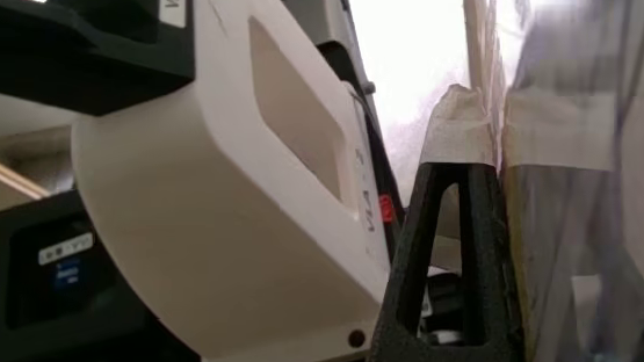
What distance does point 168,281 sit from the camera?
37.2cm

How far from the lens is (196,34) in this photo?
0.289 m

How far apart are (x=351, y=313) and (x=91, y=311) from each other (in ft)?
0.576

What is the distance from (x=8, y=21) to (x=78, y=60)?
2.4 centimetres

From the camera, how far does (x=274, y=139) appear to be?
13.31 inches

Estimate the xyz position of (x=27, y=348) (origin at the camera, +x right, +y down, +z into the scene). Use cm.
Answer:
(-18.3, 10.5, 50.9)

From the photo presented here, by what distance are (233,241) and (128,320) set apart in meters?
0.178

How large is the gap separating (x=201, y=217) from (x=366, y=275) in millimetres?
127

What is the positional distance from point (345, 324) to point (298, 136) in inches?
4.53

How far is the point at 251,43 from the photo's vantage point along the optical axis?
362 mm

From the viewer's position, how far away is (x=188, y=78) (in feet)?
0.914

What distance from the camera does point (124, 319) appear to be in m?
0.494

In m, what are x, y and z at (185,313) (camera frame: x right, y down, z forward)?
(-0.070, 0.068, 0.409)

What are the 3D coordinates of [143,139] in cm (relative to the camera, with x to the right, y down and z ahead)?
(-6.3, -1.5, 28.4)

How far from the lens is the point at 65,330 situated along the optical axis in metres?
0.505

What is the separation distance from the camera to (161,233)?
0.330 m

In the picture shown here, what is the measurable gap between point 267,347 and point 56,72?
0.250 m

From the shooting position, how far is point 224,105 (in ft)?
0.976
